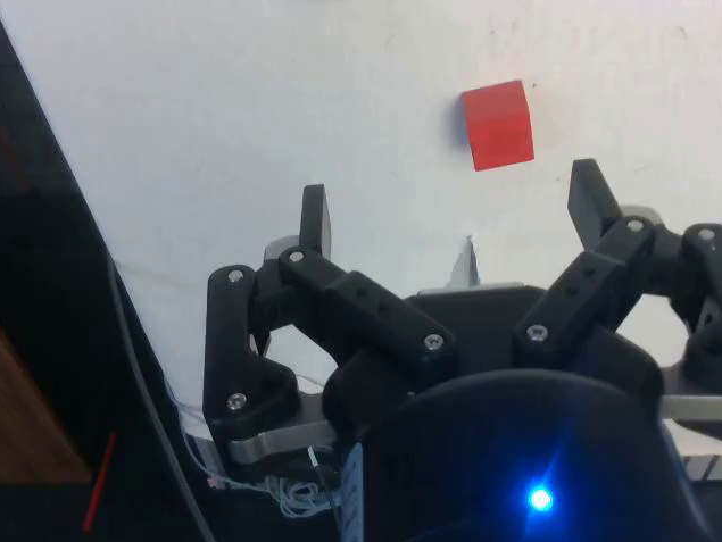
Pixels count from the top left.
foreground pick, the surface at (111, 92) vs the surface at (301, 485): the surface at (111, 92)
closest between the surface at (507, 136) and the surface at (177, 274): the surface at (507, 136)
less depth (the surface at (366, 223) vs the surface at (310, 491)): the surface at (366, 223)
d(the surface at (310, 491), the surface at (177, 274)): 45.5 cm
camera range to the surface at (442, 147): 62.7 cm
